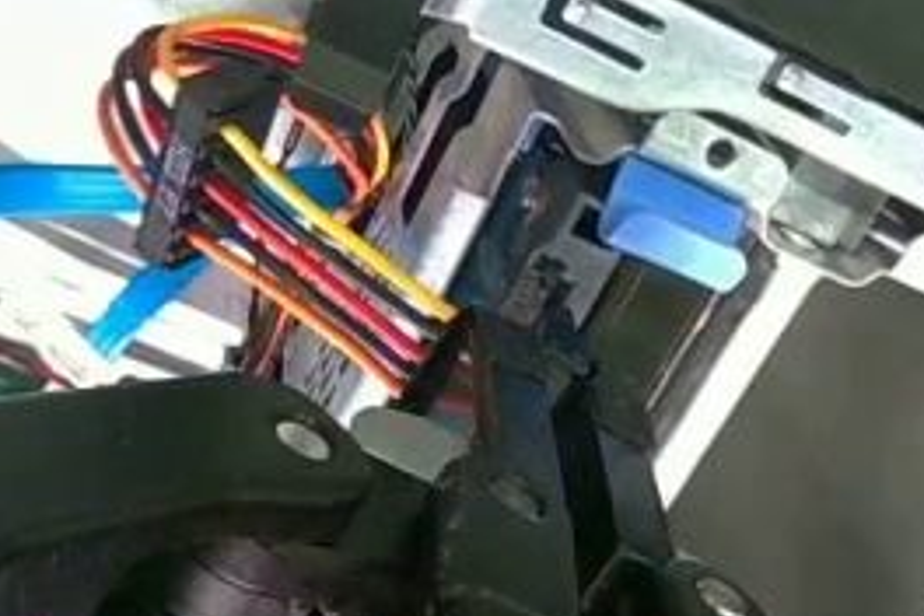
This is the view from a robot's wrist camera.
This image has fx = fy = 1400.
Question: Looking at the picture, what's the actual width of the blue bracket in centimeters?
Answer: The blue bracket: about 1.1 cm.

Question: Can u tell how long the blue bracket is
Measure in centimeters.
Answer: Looks like 1.7 cm.

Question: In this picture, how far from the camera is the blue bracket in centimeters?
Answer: Maybe 15.5 cm.

